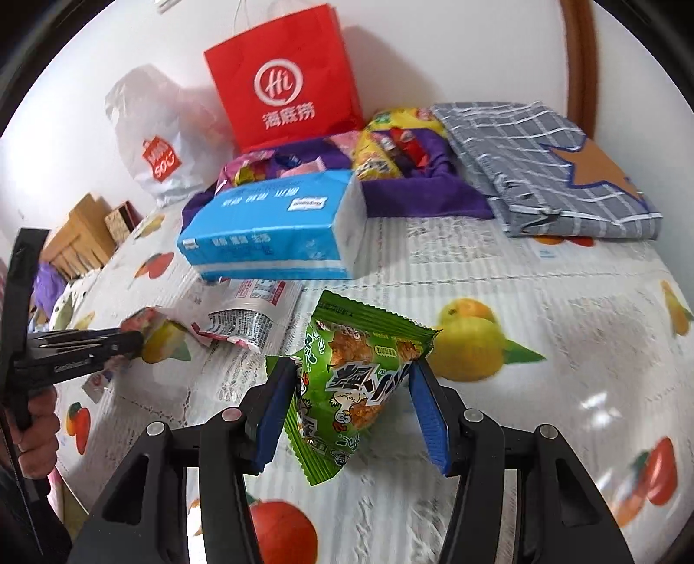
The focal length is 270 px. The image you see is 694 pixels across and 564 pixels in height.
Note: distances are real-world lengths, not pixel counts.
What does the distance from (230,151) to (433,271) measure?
0.469 m

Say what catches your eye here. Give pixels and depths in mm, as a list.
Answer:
- grey checked cloth (541, 160): 258 mm
- green snack bag (369, 329): 102 mm

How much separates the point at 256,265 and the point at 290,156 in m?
0.230

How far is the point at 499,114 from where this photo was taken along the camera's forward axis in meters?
0.327

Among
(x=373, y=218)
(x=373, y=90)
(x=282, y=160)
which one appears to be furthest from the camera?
(x=373, y=90)

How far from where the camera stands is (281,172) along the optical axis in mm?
319

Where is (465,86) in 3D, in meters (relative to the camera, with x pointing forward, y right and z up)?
(0.367, 0.218, 0.405)

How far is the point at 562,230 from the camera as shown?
18.0 cm

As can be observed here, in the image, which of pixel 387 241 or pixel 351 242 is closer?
pixel 351 242

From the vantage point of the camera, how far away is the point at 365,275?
20.6cm

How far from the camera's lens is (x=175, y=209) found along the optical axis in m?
0.423

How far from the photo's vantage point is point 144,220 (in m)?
0.452

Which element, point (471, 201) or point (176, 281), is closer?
point (471, 201)

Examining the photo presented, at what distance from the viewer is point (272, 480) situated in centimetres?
11.4

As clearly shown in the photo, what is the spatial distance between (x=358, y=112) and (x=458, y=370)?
427 millimetres

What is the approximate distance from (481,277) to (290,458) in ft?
0.570

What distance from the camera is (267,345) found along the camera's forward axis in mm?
170

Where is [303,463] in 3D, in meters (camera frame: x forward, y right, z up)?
(0.102, -0.022, -0.076)
